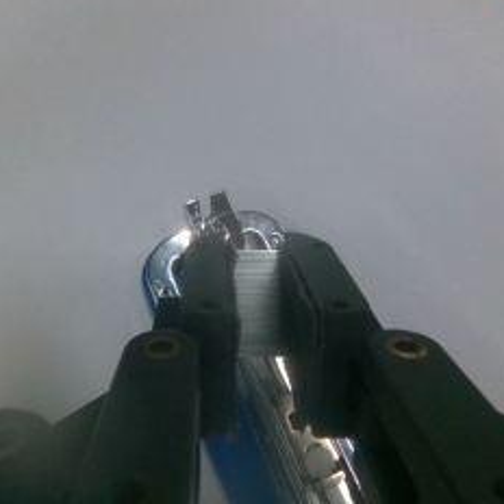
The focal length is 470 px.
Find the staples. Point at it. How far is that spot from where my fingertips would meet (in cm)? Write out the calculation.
Where the fingertips would meet: pixel (249, 270), depth ≈ 11.2 cm
Staples: pixel (257, 303), depth ≈ 9.9 cm
Ahead = object depth - fingertip depth = 9.9 - 11.2 = -1.3 cm
Right of the fingertips ≈ 0.1 cm
Down from the fingertips ≈ 0.6 cm
Total distance = sqrt(ahead^2 + right^2 + down^2) = sqrt((-1.3)^2 + 0.1^2 + 0.6^2) = 1.4 cm
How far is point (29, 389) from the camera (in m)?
0.167
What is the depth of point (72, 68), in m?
0.240
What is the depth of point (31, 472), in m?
0.053
